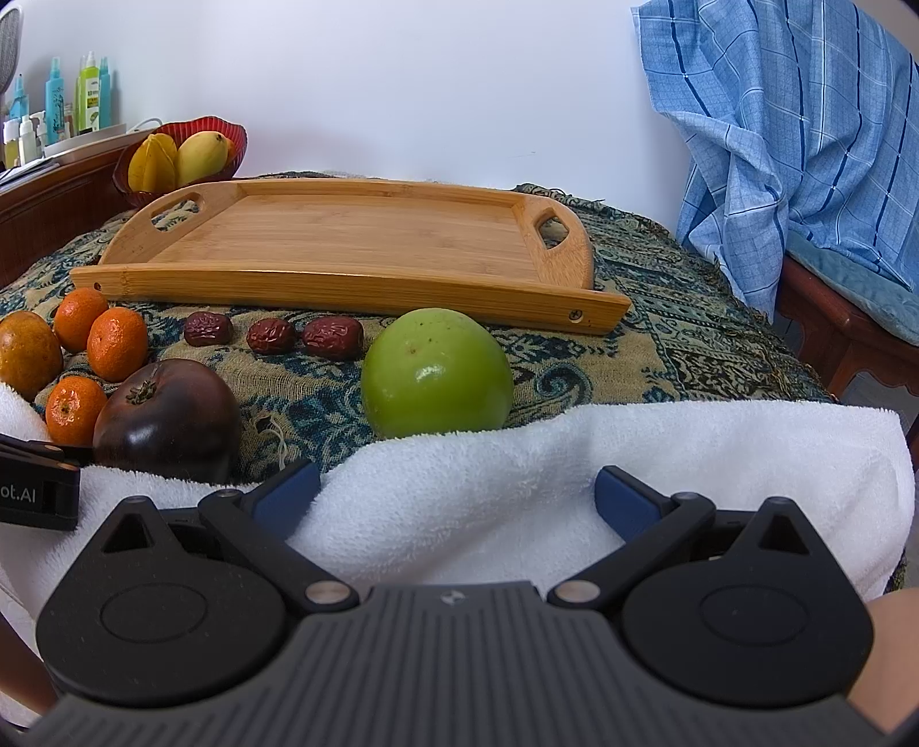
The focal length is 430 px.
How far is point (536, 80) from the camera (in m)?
0.598
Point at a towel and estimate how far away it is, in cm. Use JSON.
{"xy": [603, 454], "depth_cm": 14.0}
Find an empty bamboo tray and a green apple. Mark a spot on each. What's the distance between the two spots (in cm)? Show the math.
Empty bamboo tray: pixel (345, 236), depth ≈ 31.4 cm
Green apple: pixel (438, 374), depth ≈ 13.9 cm
Offset in the image plane ≈ 13.0 cm
Depth offset = 31.4 - 13.9 = 17.5 cm
Total distance = √(offset in the image plane² + depth offset²) = √(13.0² + 17.5²) = 21.8 cm
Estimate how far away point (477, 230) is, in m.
0.351
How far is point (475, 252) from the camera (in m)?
0.307
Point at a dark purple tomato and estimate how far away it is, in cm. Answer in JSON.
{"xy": [168, 420], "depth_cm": 11.7}
